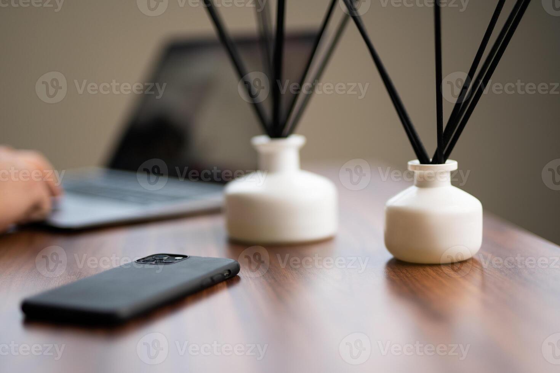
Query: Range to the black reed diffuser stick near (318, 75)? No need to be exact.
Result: 709 mm
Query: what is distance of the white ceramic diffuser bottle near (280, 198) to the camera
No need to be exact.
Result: 662 mm
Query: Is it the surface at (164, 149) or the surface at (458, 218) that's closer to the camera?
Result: the surface at (458, 218)
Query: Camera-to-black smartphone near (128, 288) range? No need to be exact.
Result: 540 mm
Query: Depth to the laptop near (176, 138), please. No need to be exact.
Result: 936 mm
